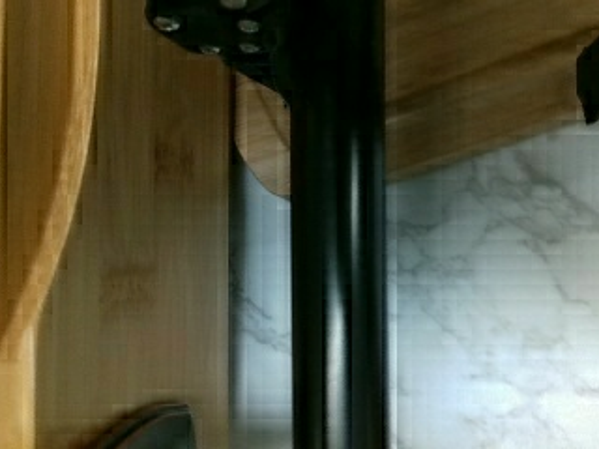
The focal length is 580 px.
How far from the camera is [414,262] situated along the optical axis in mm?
207

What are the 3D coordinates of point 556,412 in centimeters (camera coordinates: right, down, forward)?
(8.7, 6.3, 19.3)

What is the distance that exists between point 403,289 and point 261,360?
0.061m

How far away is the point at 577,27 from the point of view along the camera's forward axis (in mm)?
182

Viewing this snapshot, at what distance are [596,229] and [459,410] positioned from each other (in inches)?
3.07

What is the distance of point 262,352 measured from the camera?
221 mm

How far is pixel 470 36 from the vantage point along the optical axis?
191mm

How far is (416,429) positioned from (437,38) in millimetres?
136

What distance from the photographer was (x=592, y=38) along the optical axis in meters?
0.181

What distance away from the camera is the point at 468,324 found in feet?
0.662

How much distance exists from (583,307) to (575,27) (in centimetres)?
9.2

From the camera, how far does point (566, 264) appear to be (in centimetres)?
19.4

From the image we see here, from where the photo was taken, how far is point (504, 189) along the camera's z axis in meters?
0.200

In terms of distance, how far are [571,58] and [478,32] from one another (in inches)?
1.22

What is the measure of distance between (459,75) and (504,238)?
5.8 centimetres

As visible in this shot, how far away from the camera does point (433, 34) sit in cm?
19.3

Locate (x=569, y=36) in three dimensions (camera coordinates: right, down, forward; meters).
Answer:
(0.087, -0.061, 0.183)

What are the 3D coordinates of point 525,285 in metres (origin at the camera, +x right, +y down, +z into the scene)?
(0.078, 0.021, 0.197)
